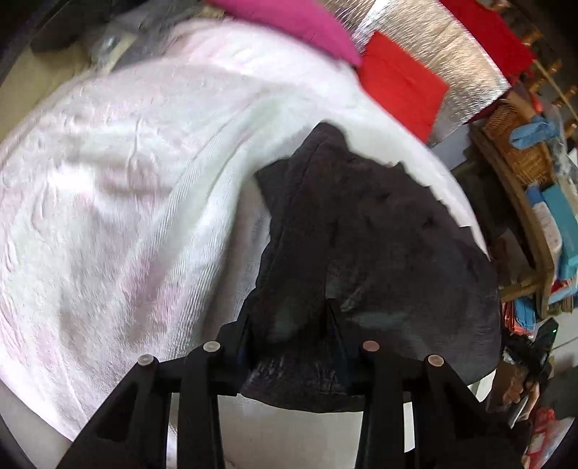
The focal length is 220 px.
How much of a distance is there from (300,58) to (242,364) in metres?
0.512

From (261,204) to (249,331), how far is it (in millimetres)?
121

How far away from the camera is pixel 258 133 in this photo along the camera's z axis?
8.53 inches

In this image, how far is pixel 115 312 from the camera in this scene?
0.098 meters

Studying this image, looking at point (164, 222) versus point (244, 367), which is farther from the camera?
point (164, 222)

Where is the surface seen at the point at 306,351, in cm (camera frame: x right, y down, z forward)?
(0.9, 4.8, 9.3)

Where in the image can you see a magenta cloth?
(307, 25)

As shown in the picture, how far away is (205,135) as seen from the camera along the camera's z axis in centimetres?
18.2

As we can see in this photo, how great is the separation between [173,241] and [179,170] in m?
0.065

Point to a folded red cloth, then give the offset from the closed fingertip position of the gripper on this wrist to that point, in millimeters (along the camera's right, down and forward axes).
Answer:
[400,86], offset (397, -597, 416)

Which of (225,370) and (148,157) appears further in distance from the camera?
(148,157)

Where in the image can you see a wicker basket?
(531,163)

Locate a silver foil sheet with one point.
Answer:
[451,46]

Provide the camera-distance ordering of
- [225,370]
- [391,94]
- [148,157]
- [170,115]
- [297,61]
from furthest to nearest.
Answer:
[391,94], [297,61], [170,115], [148,157], [225,370]

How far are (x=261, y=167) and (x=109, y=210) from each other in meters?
0.139

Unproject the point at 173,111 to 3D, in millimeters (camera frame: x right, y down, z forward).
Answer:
(-125, -150, 187)

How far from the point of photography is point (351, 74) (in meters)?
0.422

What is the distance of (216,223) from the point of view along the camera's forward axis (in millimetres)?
146

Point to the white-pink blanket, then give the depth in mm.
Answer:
[126, 174], 138 mm

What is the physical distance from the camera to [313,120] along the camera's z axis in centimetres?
28.6

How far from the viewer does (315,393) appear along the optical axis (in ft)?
0.284

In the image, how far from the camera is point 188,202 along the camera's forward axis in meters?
0.143

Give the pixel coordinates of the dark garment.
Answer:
(379, 224)
